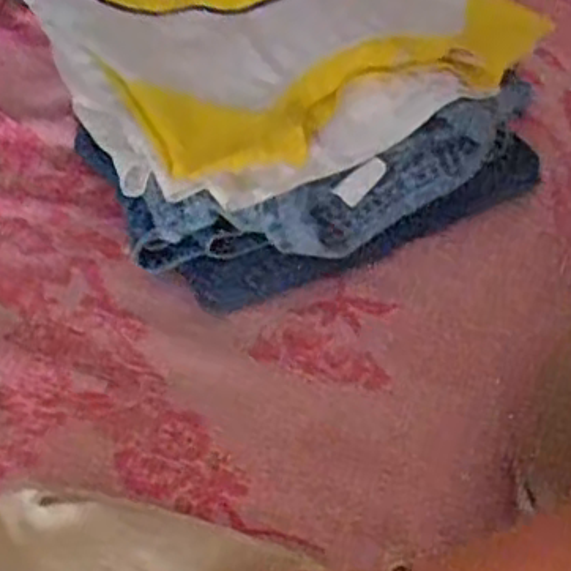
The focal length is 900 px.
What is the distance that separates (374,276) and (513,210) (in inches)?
4.05

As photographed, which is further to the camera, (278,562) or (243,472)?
(243,472)

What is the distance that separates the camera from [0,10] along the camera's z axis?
0.743 meters

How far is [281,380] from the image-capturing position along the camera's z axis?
489mm

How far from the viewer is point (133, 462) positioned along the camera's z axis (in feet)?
1.514

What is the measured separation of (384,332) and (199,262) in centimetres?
11.3

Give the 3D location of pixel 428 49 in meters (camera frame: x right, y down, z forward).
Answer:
(0.084, -0.138, 0.533)

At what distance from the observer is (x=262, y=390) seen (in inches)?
19.13

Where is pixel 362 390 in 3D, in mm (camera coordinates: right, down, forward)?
(41, 57, 484)

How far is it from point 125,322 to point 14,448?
0.097 m

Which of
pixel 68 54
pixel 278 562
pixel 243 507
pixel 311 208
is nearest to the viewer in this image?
pixel 278 562

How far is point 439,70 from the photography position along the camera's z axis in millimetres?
533

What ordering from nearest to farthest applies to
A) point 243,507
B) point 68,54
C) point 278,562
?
point 278,562 → point 243,507 → point 68,54

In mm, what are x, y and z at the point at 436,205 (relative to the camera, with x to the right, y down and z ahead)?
(90, -47, 535)

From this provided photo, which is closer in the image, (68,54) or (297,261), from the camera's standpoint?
(297,261)

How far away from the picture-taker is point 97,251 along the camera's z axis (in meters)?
0.568

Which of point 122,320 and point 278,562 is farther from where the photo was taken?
point 122,320

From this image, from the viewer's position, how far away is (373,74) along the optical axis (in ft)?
1.720

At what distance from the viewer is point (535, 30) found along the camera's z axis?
580 mm

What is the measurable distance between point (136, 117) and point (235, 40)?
0.084 m

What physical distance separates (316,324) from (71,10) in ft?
0.860

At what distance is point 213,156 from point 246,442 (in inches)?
6.02

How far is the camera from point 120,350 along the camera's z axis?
513 millimetres
